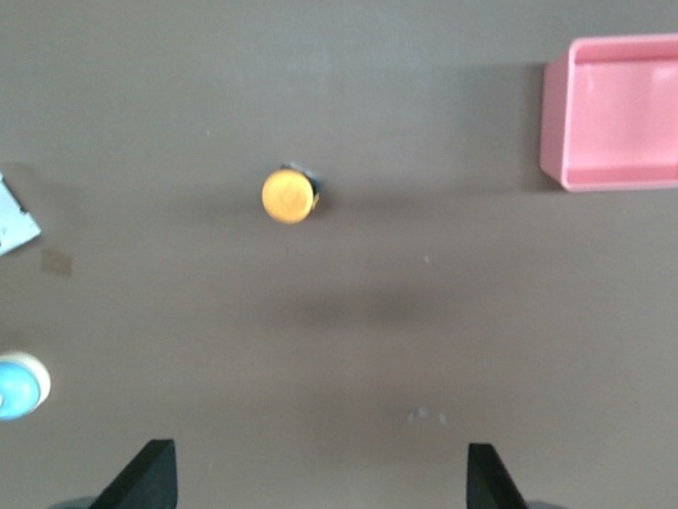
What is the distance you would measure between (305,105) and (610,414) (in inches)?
17.42

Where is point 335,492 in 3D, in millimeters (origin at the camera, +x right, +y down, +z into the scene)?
(-4, 266, 541)

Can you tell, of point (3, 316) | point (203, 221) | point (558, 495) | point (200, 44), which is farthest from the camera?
point (558, 495)

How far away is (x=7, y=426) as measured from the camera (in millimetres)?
532

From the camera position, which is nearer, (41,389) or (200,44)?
(200,44)

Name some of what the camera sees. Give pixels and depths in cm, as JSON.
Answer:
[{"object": "pink box", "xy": [654, 112], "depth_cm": 43.0}, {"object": "yellow button", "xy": [289, 195], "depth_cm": 38.2}]

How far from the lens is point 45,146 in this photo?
457mm

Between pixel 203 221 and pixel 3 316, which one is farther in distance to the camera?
pixel 3 316

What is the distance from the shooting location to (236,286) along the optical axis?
48.5cm

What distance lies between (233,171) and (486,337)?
292mm

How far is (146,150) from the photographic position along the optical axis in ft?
1.494

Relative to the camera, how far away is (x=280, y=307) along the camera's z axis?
0.489 metres

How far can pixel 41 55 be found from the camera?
0.439 meters

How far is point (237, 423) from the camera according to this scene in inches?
20.59

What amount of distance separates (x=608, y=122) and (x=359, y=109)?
0.221 metres

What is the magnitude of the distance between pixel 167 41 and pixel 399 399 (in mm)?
399

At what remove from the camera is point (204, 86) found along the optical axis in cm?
44.0

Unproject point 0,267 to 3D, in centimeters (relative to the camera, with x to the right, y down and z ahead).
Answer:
(-32.6, 1.3, 48.7)
